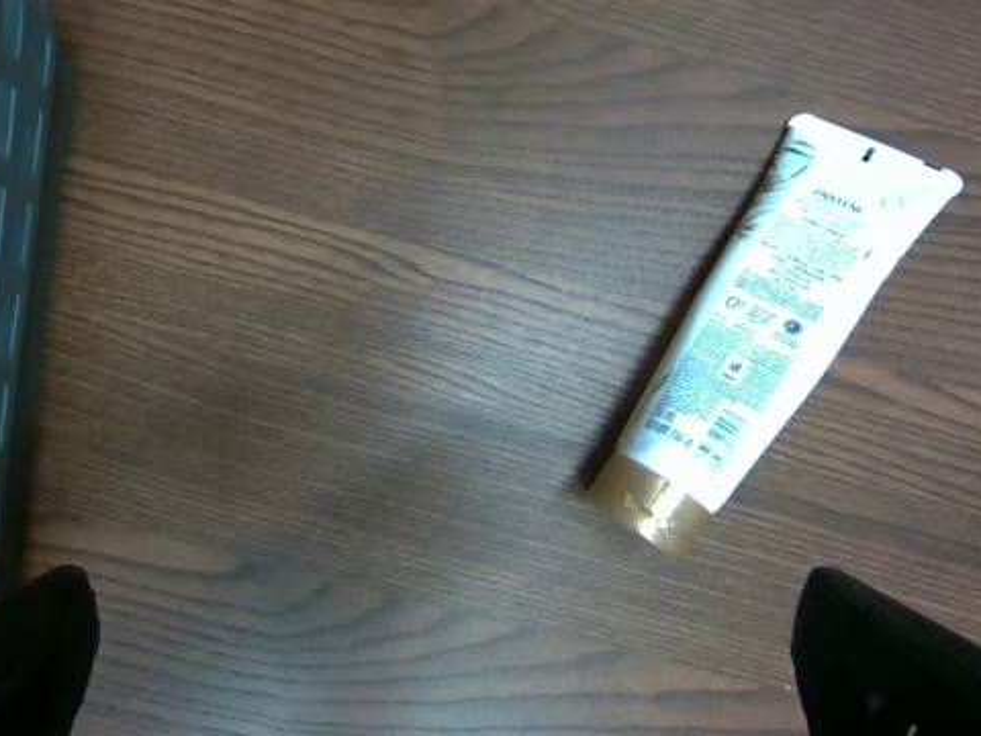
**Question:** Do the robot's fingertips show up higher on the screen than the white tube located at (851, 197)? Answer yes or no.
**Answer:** no

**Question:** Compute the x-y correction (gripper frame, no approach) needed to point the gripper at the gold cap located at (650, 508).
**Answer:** 3.5 inches right / 3.8 inches down

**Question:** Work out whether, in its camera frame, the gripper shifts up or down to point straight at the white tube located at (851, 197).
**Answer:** up

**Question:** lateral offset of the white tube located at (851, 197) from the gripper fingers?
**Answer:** 7.2 inches right

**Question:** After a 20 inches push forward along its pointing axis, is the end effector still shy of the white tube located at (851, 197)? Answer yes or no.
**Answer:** no

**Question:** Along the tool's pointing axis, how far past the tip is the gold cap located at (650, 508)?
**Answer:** 5.8 inches

